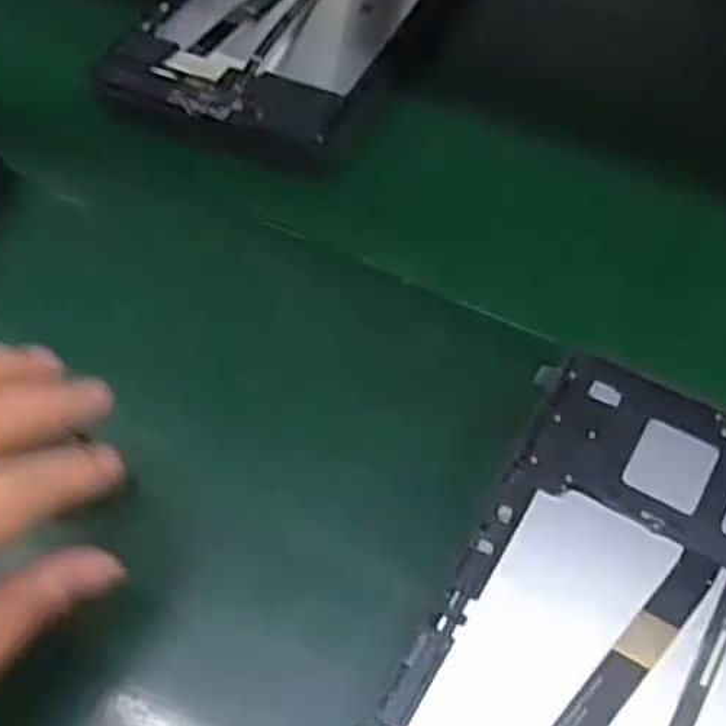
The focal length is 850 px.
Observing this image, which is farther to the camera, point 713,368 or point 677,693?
point 713,368

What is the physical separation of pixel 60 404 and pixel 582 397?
201mm

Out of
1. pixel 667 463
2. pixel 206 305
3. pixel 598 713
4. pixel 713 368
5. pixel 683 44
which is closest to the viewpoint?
pixel 598 713

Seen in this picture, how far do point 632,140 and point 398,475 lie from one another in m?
0.756

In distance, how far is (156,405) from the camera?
36.0 centimetres

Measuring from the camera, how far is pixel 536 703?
11.39 inches

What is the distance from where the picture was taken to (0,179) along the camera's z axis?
447 millimetres

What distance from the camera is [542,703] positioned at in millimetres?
289

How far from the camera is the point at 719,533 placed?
317 mm

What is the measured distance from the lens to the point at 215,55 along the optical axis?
47.5cm

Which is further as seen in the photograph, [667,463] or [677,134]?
[677,134]

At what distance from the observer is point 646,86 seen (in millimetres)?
971

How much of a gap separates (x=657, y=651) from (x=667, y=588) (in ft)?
0.075

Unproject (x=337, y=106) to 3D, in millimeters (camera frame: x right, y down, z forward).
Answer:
(-14, -135, 446)

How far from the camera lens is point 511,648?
0.985 feet

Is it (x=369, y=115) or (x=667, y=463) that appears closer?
(x=667, y=463)

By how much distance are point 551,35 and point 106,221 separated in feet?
2.286

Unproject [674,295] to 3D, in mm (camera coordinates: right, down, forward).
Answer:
(244, -53, 676)

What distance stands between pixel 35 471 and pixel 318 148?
9.17 inches

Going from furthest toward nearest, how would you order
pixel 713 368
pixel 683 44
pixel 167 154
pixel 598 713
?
pixel 683 44, pixel 713 368, pixel 167 154, pixel 598 713

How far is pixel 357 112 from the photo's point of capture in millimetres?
457

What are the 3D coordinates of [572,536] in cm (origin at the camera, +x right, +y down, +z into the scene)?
(7.7, 6.4, 31.9)

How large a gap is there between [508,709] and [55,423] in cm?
18.2
